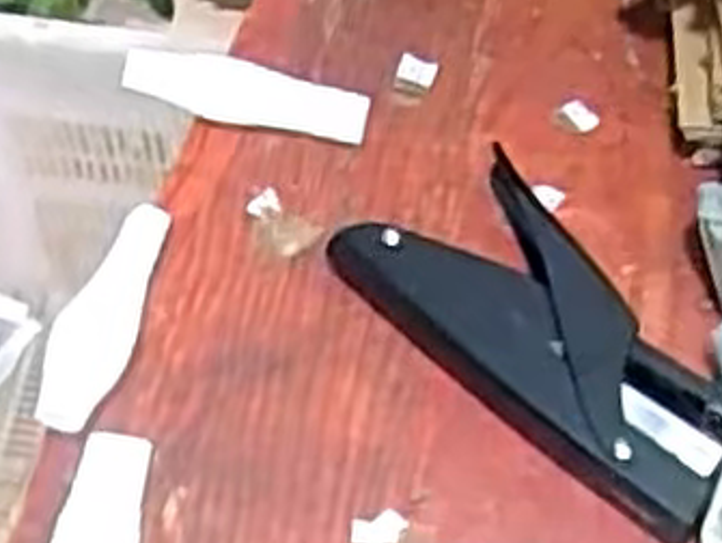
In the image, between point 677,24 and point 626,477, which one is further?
point 677,24

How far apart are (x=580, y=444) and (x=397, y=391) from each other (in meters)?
0.07

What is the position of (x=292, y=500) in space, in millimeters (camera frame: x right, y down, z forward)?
(-23, 75, 512)

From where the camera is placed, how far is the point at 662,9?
609 millimetres

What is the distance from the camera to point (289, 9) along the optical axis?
0.63m

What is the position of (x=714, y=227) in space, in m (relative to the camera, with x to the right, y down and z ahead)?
(0.121, -0.015, 0.528)

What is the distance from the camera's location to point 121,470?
51.0 cm

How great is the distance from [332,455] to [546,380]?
7.6cm

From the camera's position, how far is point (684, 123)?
568 mm

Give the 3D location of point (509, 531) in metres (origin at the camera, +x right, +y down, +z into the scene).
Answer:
(0.048, 0.083, 0.502)

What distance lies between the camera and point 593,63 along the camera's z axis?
61.5 cm

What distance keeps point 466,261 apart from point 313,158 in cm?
8.6

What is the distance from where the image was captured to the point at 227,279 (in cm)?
56.3

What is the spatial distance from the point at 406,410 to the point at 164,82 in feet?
0.52

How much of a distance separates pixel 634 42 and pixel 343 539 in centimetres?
24.0

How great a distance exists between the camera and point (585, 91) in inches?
23.88

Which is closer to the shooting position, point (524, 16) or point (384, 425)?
point (384, 425)

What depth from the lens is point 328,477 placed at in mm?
517

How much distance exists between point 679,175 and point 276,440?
18.2 centimetres

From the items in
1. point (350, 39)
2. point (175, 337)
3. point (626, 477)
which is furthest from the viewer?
point (350, 39)

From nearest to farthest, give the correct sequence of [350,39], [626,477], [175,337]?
[626,477], [175,337], [350,39]

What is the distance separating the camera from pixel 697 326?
0.55m
